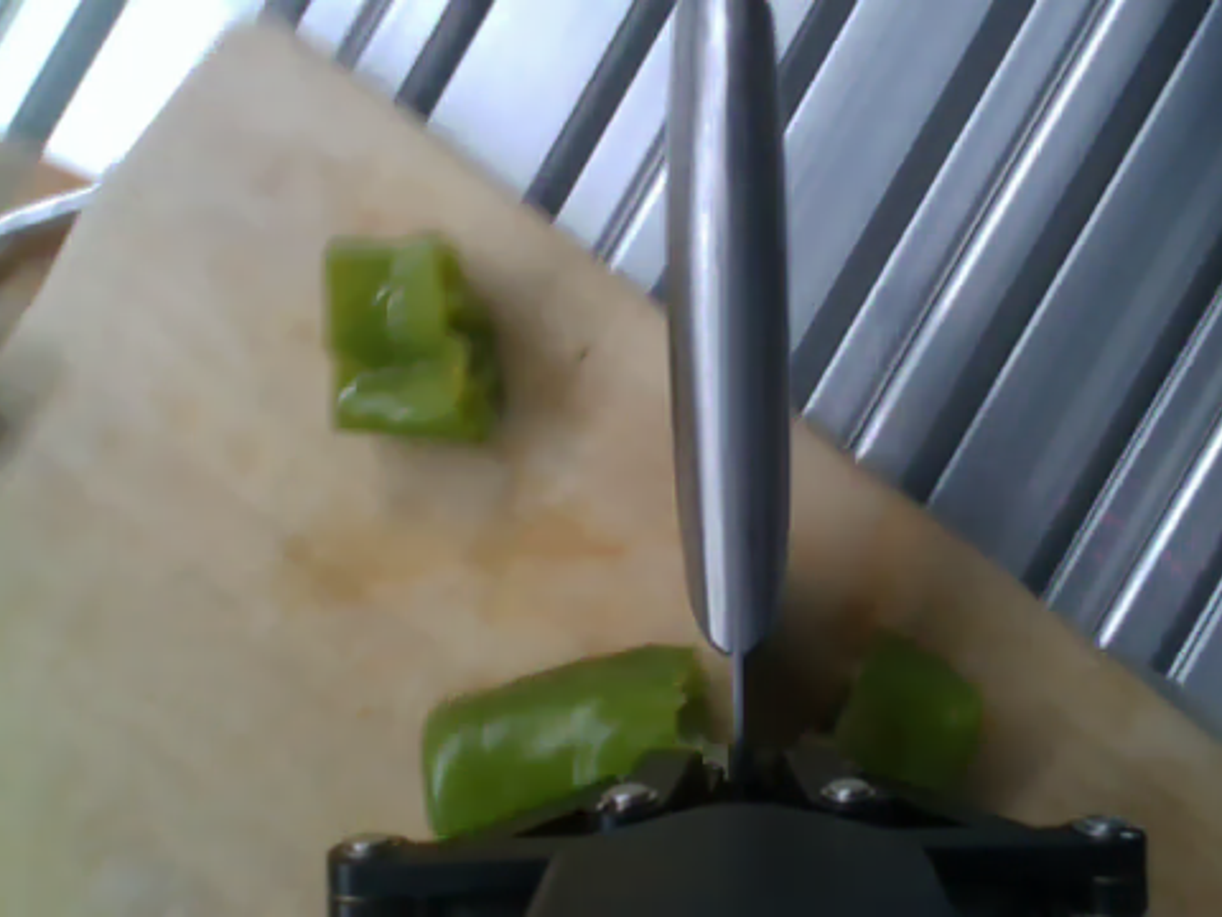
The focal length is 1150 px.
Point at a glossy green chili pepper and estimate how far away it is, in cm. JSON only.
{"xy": [553, 734], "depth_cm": 23.1}
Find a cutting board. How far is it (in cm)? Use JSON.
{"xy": [235, 582], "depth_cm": 27.6}
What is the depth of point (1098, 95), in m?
0.30
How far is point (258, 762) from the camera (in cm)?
27.6
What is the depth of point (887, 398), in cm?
29.7
